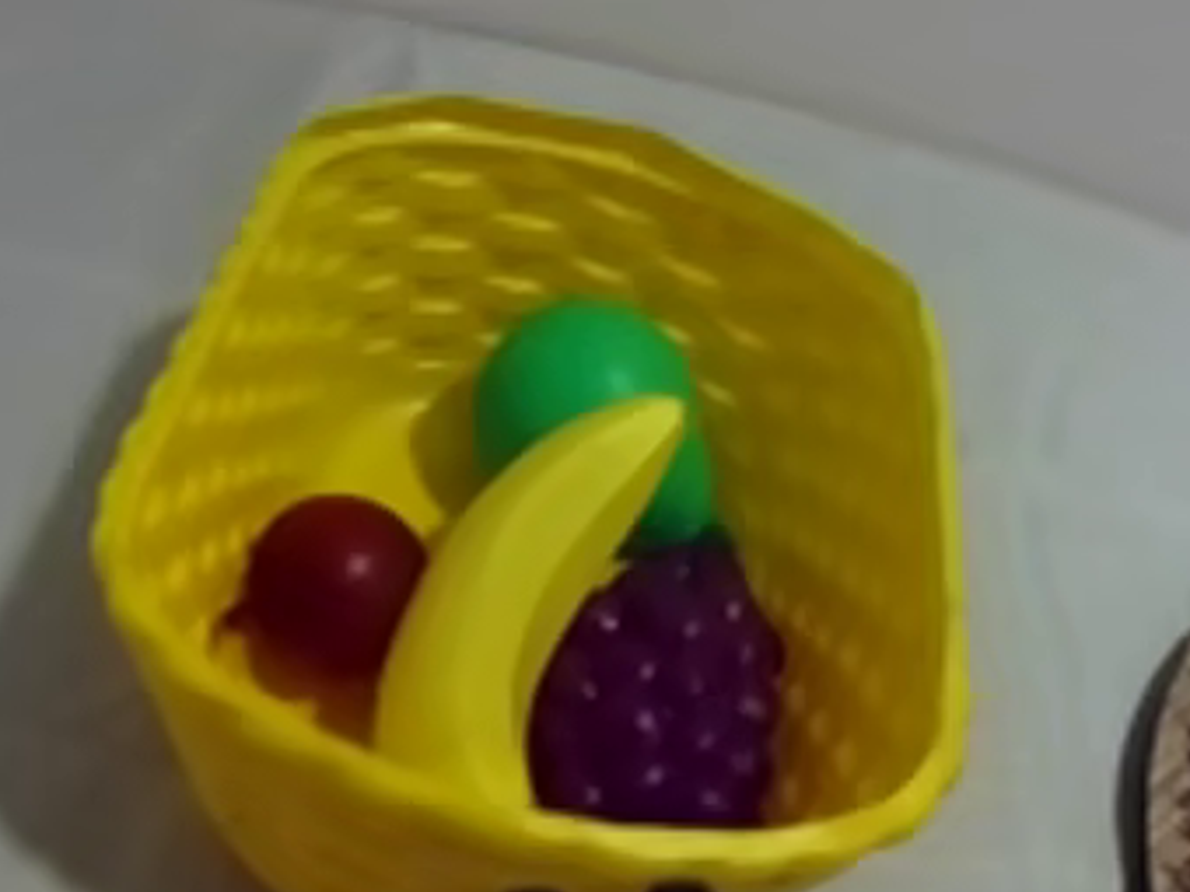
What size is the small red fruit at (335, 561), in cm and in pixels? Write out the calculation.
Actual span ≈ 4.5 cm
Edges: (294, 655), (363, 498)
Span in pixels = √((363 - 294)² + (655 - 498)²) = 171 px
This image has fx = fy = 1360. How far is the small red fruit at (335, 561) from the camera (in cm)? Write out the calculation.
Depth = focal length × actual span / span in pixels = 1360 × 4.5 / 171 = 35.8 cm
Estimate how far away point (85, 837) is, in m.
0.336
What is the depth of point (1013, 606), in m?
0.448
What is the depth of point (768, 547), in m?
0.401
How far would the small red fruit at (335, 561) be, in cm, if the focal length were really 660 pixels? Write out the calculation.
Depth = focal length × actual span / span in pixels = 660 × 4.5 / 171 = 17.4 cm
